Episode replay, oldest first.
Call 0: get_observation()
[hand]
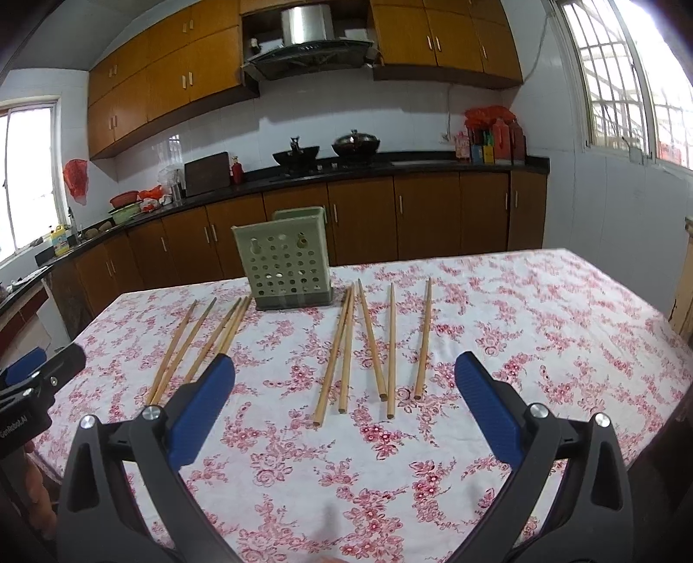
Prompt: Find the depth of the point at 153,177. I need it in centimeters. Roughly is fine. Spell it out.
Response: one hundred eighty-two centimetres

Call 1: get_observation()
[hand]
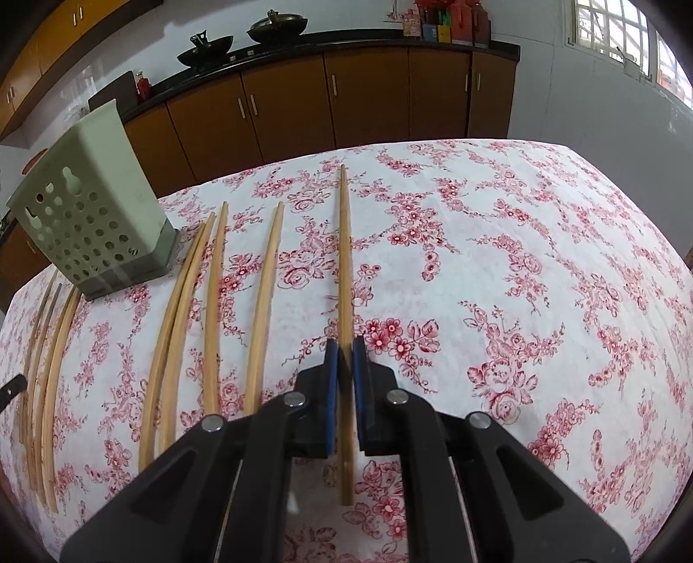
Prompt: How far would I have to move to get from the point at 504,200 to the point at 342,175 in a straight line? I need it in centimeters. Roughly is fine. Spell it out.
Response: sixteen centimetres

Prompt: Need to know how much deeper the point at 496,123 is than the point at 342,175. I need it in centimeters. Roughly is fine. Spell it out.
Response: one hundred three centimetres

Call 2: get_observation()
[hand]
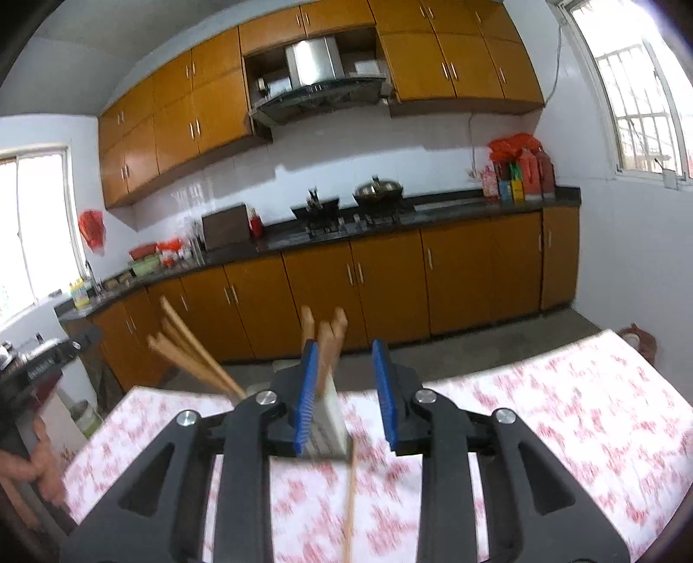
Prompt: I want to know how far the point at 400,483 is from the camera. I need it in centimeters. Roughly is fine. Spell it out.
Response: twenty-seven centimetres

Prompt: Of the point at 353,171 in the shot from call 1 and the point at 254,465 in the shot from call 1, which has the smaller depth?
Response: the point at 254,465 in the shot from call 1

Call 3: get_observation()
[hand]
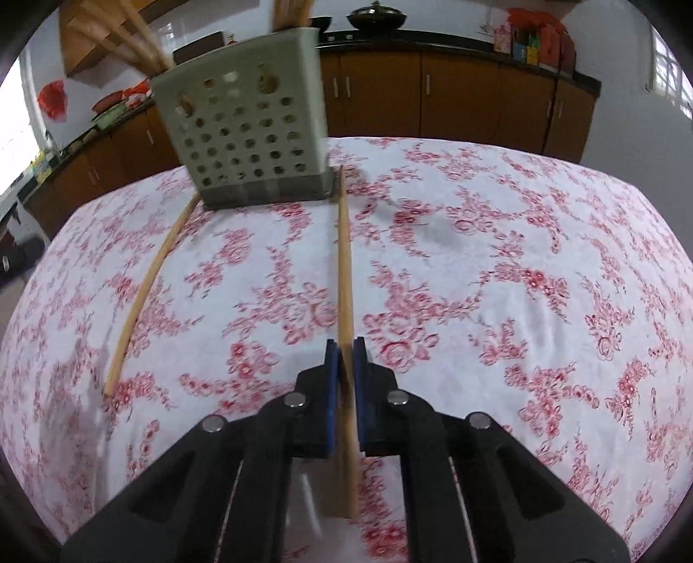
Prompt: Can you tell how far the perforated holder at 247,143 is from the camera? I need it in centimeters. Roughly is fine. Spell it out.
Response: eighteen centimetres

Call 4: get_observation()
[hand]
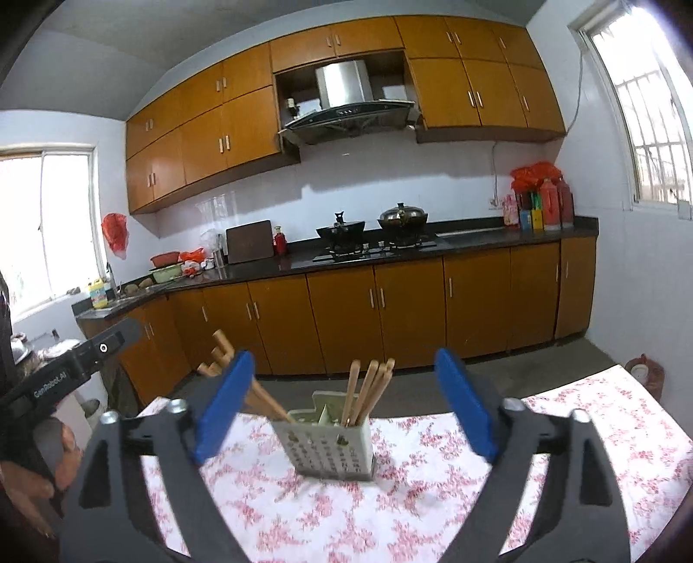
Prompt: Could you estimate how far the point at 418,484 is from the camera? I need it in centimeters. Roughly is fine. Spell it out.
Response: thirty centimetres

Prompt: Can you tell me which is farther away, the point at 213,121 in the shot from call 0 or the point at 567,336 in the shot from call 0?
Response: the point at 213,121 in the shot from call 0

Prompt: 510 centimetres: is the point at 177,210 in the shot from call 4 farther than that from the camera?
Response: no

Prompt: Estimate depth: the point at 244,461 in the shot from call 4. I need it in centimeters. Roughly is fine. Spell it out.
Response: thirty-eight centimetres

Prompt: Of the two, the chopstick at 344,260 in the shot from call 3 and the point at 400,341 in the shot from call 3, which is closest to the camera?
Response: the point at 400,341 in the shot from call 3

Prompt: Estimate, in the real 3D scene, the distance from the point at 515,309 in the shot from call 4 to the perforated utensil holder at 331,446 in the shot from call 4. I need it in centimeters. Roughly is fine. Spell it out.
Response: one hundred forty-nine centimetres

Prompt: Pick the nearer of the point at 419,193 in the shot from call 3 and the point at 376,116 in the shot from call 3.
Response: the point at 419,193 in the shot from call 3

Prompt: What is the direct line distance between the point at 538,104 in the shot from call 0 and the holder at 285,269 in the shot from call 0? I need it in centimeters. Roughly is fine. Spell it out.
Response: two hundred twelve centimetres

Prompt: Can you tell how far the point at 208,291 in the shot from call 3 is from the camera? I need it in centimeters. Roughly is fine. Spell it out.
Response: sixteen centimetres

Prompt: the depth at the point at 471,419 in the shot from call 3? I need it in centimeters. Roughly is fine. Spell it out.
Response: seven centimetres

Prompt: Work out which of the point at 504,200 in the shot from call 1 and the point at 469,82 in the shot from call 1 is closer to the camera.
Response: the point at 504,200 in the shot from call 1

